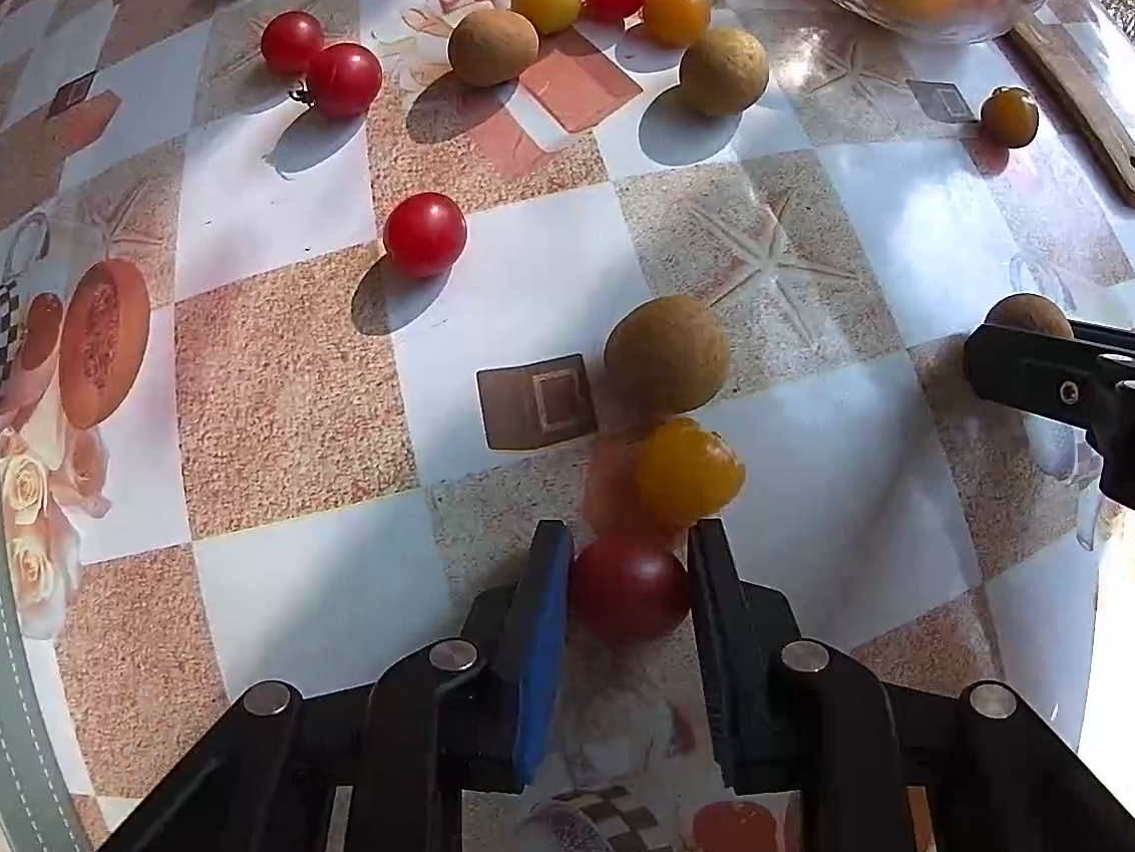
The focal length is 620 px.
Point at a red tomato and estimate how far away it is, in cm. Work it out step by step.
Position in the image: (426, 229)
Endpoints: (395, 263), (456, 203)
Span in the image = √((456 − 395)² + (263 − 203)²) = 86 px
Actual span ≈ 2.0 cm
Distance from the camera = focal length × actual span / span in the image = 620 × 2.0 / 86 = 14.4 cm
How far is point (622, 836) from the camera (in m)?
0.110
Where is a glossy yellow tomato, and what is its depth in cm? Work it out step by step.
Position in the image: (688, 474)
Endpoints: (647, 511), (720, 438)
Span in the image = √((720 − 647)² + (511 − 438)²) = 103 px
Actual span ≈ 2.1 cm
Distance from the camera = focal length × actual span / span in the image = 620 × 2.1 / 103 = 12.6 cm
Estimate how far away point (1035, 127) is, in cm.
16.9
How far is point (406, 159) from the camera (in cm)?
15.5
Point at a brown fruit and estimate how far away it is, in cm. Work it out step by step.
Position in the image: (666, 351)
Endpoints: (629, 396), (712, 312)
Span in the image = √((712 − 629)² + (396 − 312)²) = 118 px
Actual span ≈ 2.4 cm
Distance from the camera = focal length × actual span / span in the image = 620 × 2.4 / 118 = 12.6 cm
